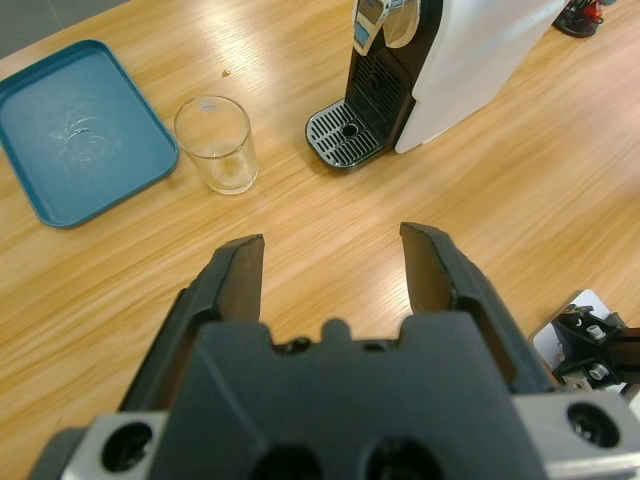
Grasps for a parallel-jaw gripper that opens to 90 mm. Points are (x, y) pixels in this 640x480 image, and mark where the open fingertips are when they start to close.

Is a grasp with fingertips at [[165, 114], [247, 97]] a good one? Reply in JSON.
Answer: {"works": false, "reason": "slips"}

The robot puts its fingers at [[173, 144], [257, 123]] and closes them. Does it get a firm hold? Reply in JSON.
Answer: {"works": true}

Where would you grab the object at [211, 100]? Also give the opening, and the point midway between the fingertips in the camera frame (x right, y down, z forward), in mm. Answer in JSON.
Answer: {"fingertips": [[175, 153], [257, 126]], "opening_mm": 90, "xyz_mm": [-116, -127, 315]}

